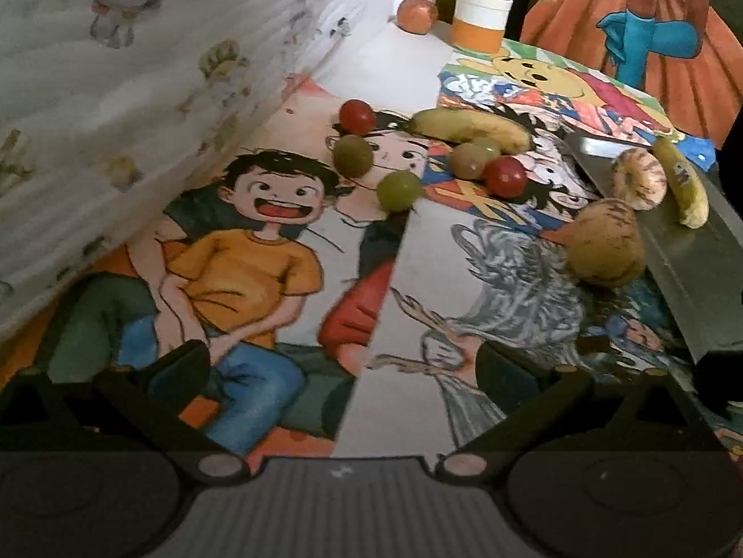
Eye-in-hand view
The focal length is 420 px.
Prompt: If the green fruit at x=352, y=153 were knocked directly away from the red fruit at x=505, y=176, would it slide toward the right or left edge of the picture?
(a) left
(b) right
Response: (a) left

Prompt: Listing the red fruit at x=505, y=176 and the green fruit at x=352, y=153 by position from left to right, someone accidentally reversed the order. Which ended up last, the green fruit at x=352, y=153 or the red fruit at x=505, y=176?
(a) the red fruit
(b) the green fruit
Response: (b) the green fruit

